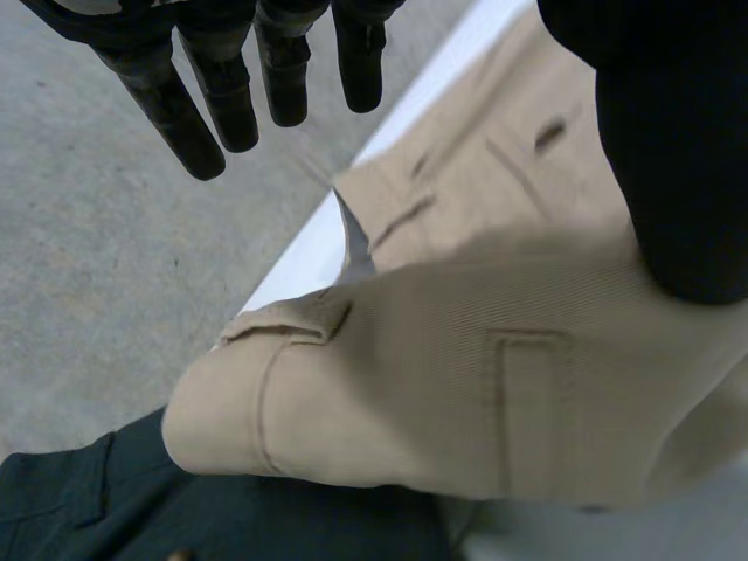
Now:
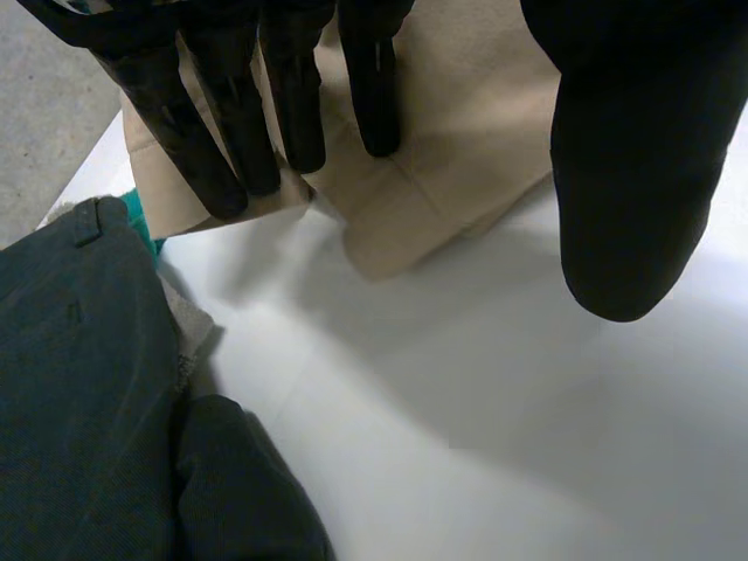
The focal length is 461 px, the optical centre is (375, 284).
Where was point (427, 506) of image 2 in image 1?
out of view
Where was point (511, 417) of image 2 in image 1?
out of view
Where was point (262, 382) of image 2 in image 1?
out of view
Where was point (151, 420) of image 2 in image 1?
out of view
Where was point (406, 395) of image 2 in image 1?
out of view
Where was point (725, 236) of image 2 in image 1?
out of view
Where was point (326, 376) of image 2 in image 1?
out of view
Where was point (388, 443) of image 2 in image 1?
out of view
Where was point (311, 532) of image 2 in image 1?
out of view
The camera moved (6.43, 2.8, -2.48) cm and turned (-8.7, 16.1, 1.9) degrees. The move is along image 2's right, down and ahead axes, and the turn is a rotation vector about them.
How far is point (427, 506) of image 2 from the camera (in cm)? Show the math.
Same point in image 1: out of view, so can't triangulate
Depth ≈ 12.7 cm
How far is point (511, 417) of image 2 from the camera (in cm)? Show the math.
Same point in image 1: out of view, so can't triangulate
Depth ≈ 12.7 cm
